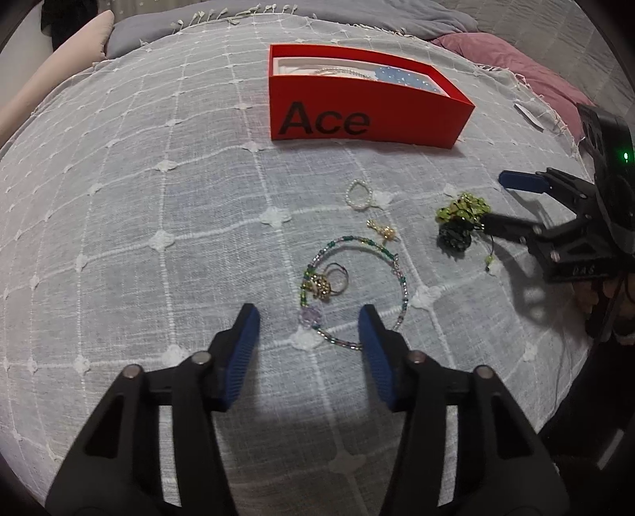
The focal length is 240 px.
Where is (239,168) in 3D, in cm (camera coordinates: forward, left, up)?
(16.0, 4.8, 5.7)

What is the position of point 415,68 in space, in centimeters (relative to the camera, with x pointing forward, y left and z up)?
(19.4, -11.9, 20.0)

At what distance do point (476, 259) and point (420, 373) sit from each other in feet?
0.374

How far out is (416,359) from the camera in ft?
0.239

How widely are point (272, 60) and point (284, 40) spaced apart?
11.77 inches

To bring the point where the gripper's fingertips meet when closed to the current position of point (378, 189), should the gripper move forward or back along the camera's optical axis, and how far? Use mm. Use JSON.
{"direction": "forward", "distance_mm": 30}

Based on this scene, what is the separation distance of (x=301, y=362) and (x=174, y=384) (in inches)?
2.42

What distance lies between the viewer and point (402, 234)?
0.144 m

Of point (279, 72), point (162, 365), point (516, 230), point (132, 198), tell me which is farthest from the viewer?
point (279, 72)

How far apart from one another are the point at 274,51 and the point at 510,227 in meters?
0.250

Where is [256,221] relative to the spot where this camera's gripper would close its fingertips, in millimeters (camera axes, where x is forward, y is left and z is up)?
(10, 29, 52)

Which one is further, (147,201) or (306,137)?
(306,137)

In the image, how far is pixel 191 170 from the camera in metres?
0.158

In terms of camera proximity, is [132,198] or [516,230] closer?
[516,230]

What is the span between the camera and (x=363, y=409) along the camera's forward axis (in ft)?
0.315

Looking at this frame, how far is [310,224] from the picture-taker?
0.467 feet

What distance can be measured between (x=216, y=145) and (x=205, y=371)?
0.164 metres

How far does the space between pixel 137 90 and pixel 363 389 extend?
1.437ft

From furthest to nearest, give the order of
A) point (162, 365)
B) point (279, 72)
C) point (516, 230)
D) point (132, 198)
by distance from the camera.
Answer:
point (279, 72) > point (132, 198) > point (516, 230) > point (162, 365)

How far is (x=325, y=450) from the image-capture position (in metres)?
0.085

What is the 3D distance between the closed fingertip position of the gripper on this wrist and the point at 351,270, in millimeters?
34

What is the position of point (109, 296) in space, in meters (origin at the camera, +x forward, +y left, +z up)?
(0.111, 0.120, -0.028)

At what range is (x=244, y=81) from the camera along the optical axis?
0.232 meters

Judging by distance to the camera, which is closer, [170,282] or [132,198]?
[170,282]

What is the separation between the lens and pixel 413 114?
16.5cm

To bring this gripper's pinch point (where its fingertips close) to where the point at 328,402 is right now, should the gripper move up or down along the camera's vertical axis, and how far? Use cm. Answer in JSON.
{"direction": "down", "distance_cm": 3.6}

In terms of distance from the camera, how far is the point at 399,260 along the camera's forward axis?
0.445ft
